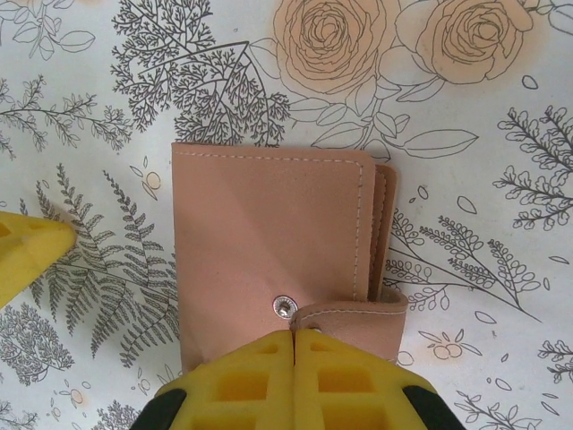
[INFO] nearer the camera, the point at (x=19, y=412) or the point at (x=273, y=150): the point at (x=273, y=150)
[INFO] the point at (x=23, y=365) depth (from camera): 8.4 inches
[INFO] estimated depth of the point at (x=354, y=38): 4.3 inches
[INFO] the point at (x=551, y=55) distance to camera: 3.6 inches
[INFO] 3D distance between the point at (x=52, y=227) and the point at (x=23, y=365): 4.5 inches
